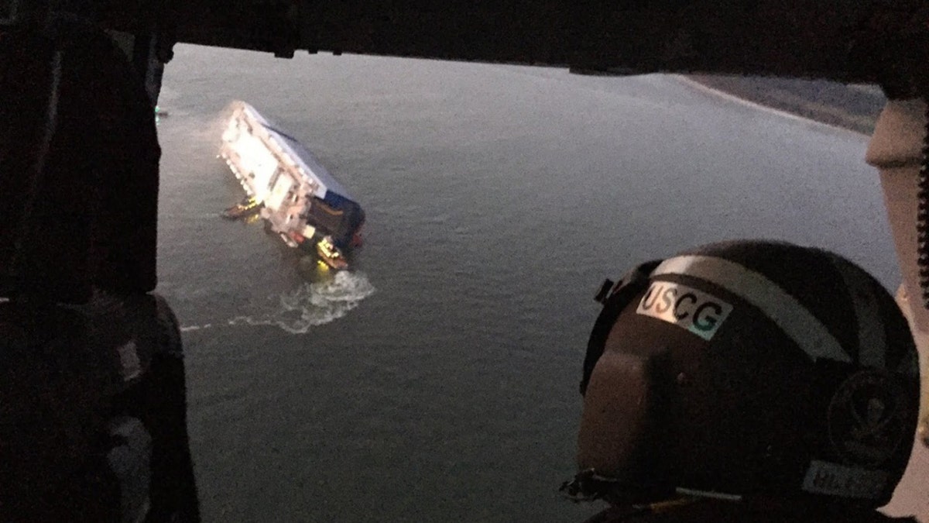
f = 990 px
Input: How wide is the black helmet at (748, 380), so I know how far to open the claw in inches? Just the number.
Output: 8.7
